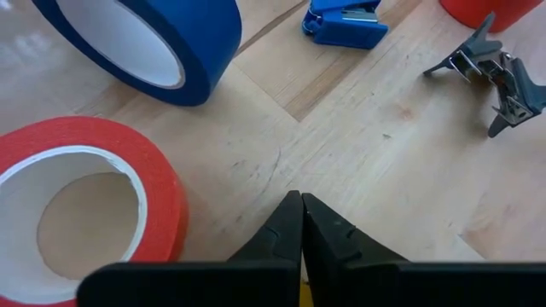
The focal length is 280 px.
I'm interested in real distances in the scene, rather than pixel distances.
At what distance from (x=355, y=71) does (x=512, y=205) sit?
102 mm

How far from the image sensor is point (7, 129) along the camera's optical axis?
0.102 metres

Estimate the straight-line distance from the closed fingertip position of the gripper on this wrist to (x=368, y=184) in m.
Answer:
0.035

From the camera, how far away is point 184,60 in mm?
81

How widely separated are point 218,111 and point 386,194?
0.083 m

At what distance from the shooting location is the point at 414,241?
0.390 ft

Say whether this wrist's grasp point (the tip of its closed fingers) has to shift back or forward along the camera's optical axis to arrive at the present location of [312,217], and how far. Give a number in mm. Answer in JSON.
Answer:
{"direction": "back", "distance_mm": 28}

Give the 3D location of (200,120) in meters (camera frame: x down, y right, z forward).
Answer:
(-0.015, -0.032, 0.117)

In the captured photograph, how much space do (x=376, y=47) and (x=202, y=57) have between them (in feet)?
0.350

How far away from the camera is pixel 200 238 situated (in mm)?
104

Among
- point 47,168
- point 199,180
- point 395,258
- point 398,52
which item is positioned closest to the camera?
point 395,258

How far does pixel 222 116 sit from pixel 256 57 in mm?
35

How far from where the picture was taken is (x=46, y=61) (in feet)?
0.369

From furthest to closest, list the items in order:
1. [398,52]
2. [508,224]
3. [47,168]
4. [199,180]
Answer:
1. [398,52]
2. [508,224]
3. [199,180]
4. [47,168]

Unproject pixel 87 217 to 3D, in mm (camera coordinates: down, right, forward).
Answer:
(22, -67, 97)

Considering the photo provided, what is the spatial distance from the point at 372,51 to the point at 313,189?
3.31 inches

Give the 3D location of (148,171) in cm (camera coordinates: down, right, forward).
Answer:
(0.5, -3.9, 8.4)

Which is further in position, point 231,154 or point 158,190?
point 231,154

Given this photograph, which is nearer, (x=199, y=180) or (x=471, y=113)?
(x=199, y=180)

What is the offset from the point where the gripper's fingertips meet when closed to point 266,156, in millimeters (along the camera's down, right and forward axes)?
(-19, -14, 9)

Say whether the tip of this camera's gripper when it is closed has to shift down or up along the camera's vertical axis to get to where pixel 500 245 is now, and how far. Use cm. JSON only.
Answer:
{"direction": "down", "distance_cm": 2.2}

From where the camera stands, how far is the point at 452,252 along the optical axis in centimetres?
12.1

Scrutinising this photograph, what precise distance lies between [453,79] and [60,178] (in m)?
0.188

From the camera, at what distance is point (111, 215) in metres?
0.099

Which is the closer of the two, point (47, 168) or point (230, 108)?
point (47, 168)

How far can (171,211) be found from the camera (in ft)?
0.272

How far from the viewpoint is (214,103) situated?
121 millimetres
